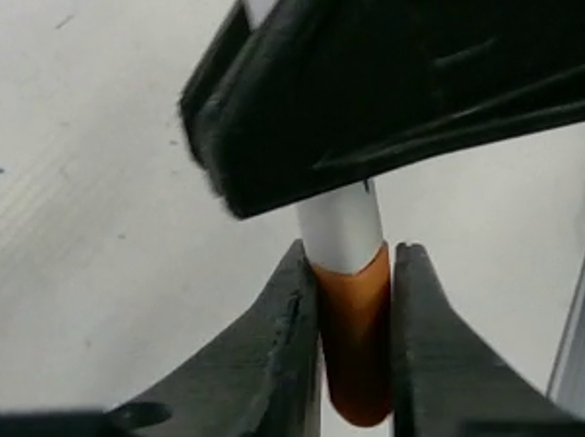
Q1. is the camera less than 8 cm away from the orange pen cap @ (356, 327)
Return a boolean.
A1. false

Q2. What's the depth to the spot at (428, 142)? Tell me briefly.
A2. Somewhere near 10.1 cm.

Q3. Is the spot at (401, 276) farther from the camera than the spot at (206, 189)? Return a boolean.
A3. false

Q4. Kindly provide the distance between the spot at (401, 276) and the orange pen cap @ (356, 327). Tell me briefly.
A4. Somewhere around 1.1 cm.

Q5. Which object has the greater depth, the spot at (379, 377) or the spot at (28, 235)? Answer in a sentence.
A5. It's the spot at (28, 235).

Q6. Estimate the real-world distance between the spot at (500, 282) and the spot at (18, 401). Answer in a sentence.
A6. The distance is about 21.7 cm.

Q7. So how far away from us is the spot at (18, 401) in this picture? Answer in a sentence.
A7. It's 26.7 cm away.

